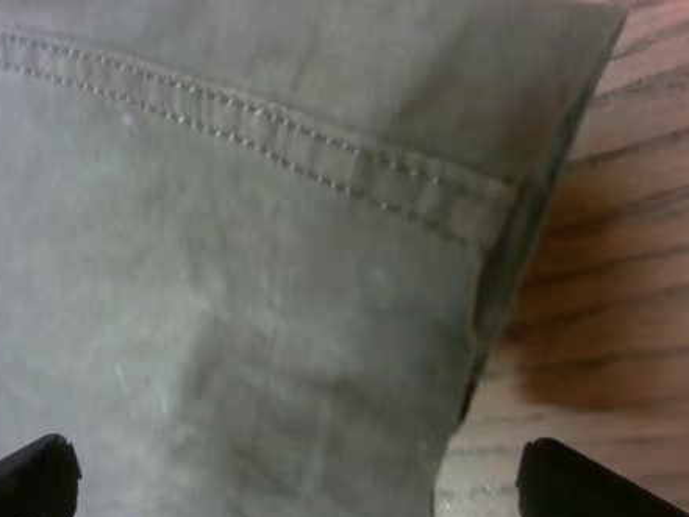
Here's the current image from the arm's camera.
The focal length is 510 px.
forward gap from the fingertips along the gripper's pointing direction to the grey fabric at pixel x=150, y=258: 5.5 centimetres
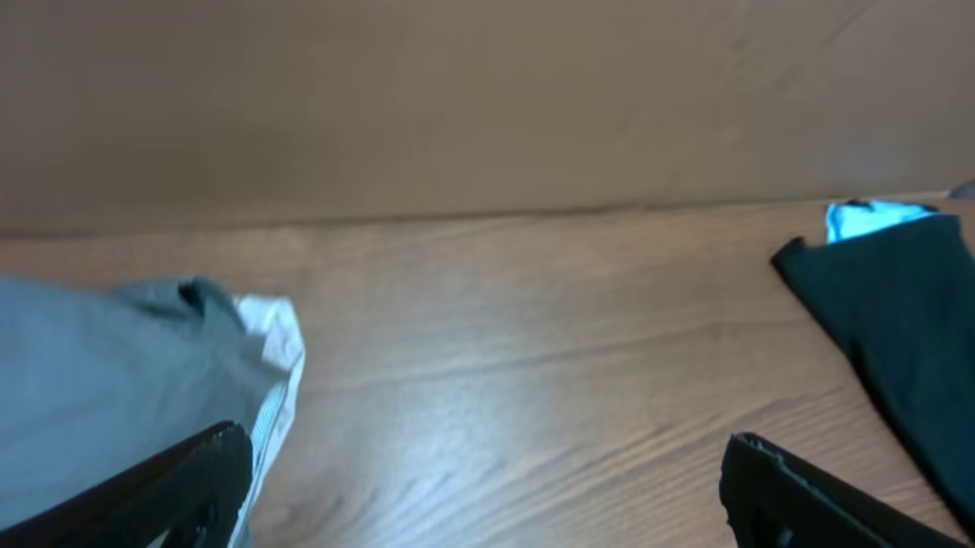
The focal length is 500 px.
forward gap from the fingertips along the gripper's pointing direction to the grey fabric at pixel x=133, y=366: 19.0 centimetres
